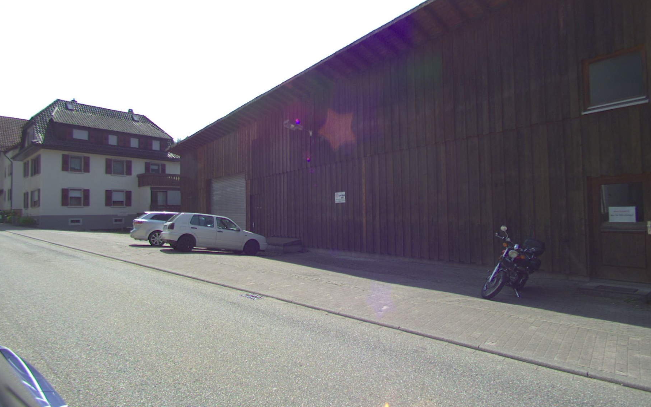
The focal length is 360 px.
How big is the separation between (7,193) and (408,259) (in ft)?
169

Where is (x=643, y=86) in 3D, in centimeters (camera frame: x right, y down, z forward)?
(607, -217, 698)

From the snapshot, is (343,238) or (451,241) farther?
(343,238)

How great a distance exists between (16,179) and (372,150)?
151 feet

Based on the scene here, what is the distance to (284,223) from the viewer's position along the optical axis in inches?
659

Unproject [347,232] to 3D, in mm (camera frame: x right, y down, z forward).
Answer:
(814, 1034, 13282)

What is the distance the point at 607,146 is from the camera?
24.0 ft

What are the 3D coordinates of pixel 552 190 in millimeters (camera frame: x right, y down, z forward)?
(5029, -289, 8090)

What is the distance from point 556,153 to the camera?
803cm

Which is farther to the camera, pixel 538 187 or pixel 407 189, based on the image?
pixel 407 189

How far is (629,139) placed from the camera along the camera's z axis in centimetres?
705

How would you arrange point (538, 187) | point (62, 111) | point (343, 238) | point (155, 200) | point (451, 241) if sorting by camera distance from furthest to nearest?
point (155, 200) → point (62, 111) → point (343, 238) → point (451, 241) → point (538, 187)

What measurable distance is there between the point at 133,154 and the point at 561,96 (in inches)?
1431

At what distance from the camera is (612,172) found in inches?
291

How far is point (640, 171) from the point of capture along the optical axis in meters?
7.07

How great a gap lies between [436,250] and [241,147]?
1326 cm

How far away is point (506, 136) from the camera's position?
8.89 metres

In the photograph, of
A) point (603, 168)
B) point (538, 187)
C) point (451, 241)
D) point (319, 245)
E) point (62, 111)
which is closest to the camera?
point (603, 168)

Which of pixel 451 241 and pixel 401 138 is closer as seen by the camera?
pixel 451 241

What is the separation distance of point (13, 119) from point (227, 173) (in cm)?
3920

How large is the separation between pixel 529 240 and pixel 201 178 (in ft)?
73.1

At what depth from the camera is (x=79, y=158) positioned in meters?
32.2

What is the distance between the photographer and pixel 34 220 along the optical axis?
103 feet
